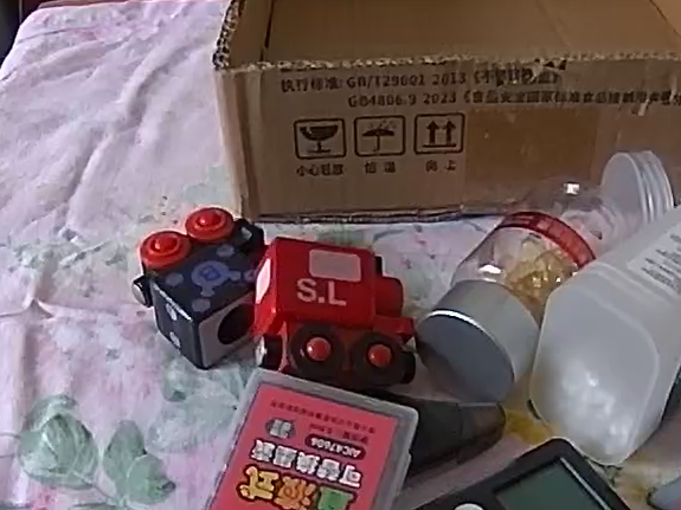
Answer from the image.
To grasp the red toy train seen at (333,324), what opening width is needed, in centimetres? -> 5.3 centimetres.
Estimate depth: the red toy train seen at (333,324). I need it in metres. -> 0.287 metres.
